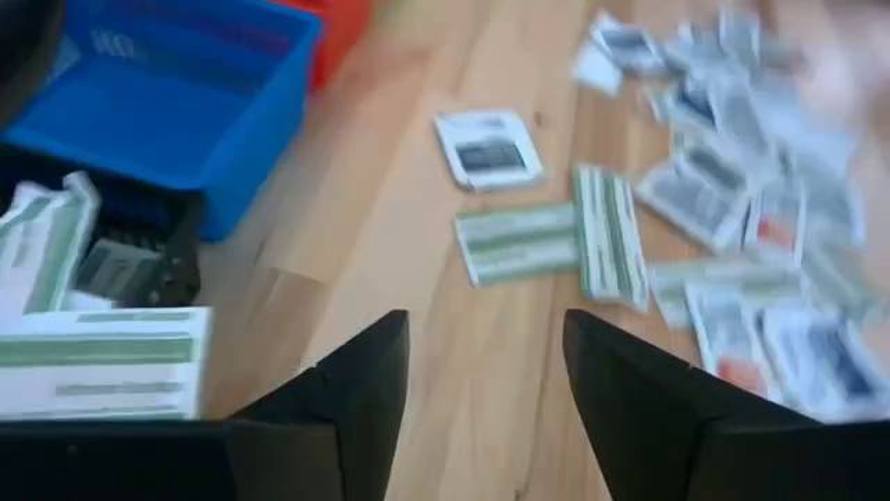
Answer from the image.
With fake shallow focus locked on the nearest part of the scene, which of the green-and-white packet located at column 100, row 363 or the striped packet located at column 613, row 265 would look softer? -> the striped packet
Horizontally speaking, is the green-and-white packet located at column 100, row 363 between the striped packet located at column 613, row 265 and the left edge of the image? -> yes
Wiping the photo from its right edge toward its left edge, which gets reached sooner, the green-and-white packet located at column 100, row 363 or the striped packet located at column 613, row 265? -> the striped packet
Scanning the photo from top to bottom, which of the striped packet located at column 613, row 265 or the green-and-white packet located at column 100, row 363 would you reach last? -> the green-and-white packet
